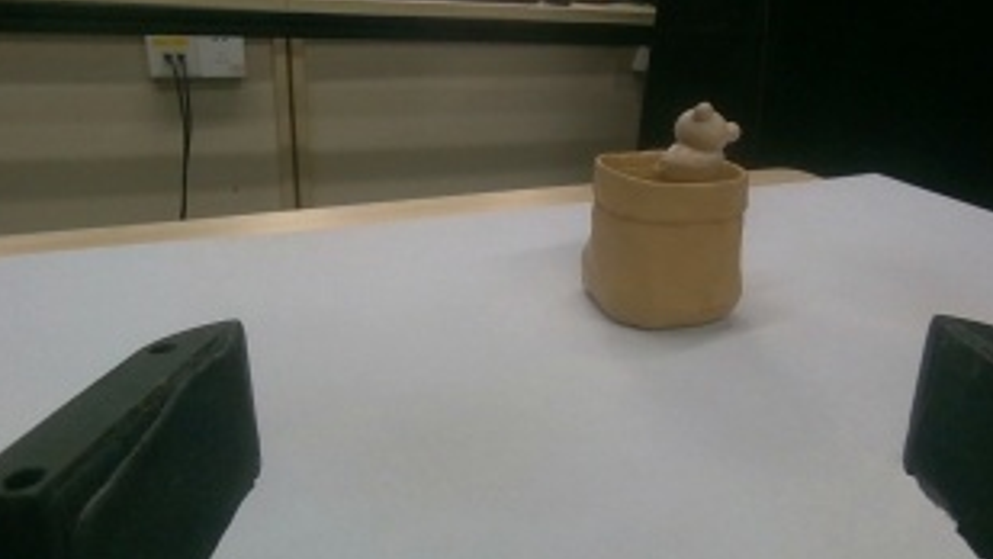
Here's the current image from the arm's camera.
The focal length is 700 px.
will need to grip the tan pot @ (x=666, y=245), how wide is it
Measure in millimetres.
About 74 mm, judging by the image.
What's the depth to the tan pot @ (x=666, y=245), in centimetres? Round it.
Roughly 33 cm.
